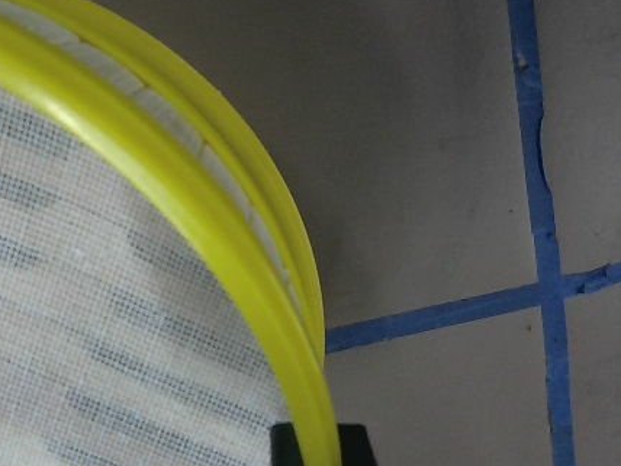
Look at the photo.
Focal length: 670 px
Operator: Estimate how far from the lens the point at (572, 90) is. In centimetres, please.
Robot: It's 26.2 centimetres away.
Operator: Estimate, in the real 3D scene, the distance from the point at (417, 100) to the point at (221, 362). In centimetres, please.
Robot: 14.2 centimetres or so.
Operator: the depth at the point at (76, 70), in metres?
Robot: Close to 0.100 metres.
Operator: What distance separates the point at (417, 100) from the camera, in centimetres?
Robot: 25.2 centimetres or so.
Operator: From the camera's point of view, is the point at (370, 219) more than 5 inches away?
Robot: yep
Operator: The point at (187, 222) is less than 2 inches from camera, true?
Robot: nope
